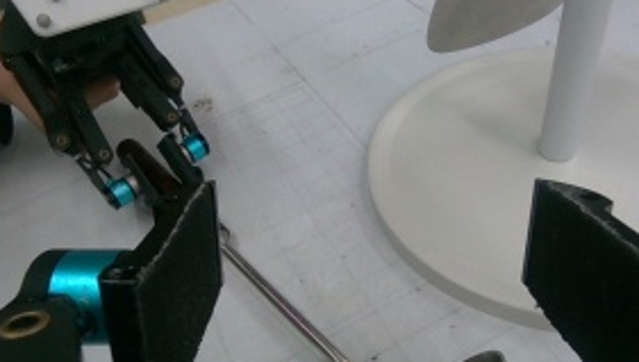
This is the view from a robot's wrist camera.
The Euclidean distance from the surface at (212, 83) to the surface at (590, 53) measures 11.2 in.
From the lens, the surface at (212, 83) is about 16.2 in away.
The surface at (230, 328) sits 9.6 in from the camera.
The surface at (57, 158) sits 14.8 in from the camera.
From the viewpoint of this photo, the surface at (569, 158) is 10.4 in away.
